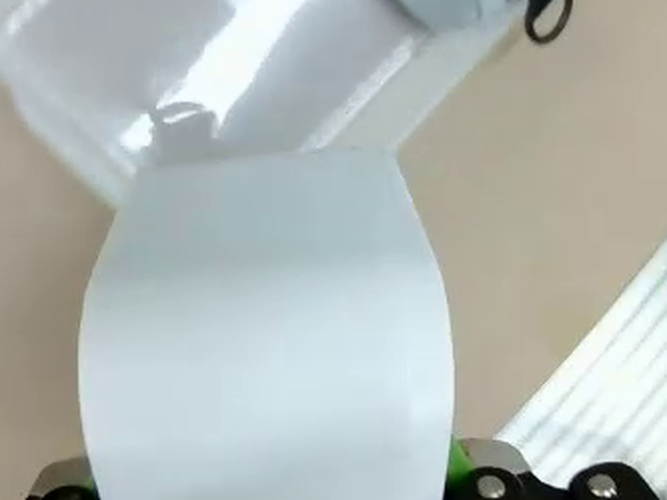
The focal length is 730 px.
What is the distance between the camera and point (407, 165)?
448 millimetres
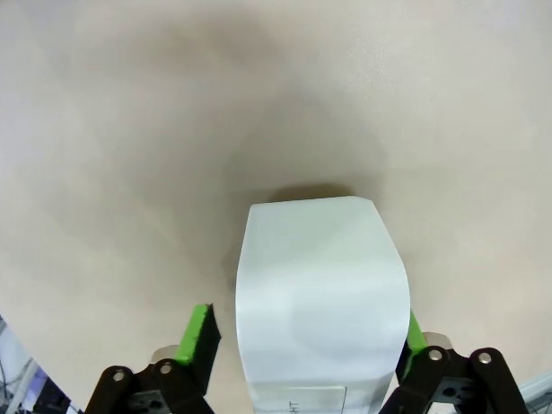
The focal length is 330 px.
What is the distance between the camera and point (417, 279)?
163 millimetres
